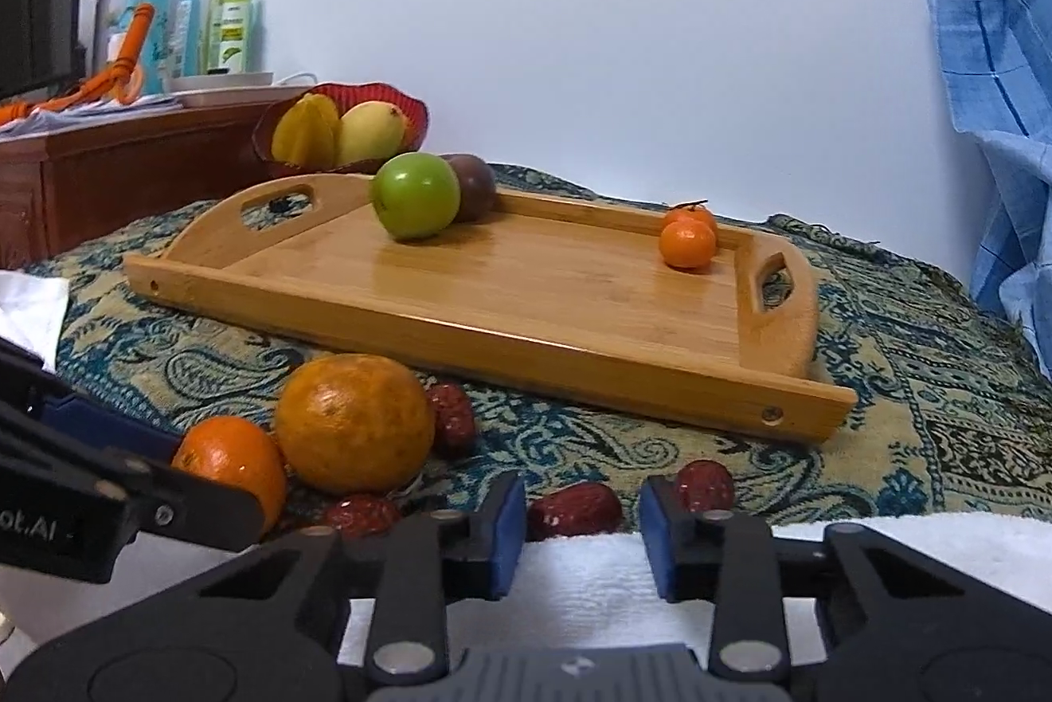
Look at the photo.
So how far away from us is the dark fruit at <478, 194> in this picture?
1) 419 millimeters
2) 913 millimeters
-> 1
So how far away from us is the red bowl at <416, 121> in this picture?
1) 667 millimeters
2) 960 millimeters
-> 1
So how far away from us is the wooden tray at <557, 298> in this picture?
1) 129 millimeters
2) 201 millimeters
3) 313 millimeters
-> 3
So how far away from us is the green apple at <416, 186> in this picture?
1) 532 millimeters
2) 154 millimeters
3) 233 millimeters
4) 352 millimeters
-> 4
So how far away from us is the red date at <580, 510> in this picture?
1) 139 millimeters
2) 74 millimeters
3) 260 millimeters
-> 1
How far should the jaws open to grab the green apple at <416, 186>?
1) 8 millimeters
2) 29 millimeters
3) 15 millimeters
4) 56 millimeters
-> 4
